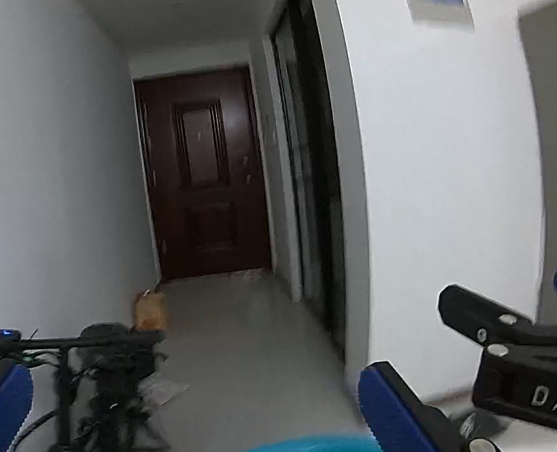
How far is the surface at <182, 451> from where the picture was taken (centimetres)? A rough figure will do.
It's about 142 cm away.
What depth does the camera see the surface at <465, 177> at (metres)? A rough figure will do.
Estimated at 1.47 m.
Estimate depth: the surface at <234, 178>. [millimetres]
Maybe 4006 mm.
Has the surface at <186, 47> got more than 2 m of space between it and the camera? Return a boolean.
True
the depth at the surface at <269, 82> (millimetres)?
About 3114 mm from the camera.
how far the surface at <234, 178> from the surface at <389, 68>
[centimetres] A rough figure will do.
Estimated: 278 cm.
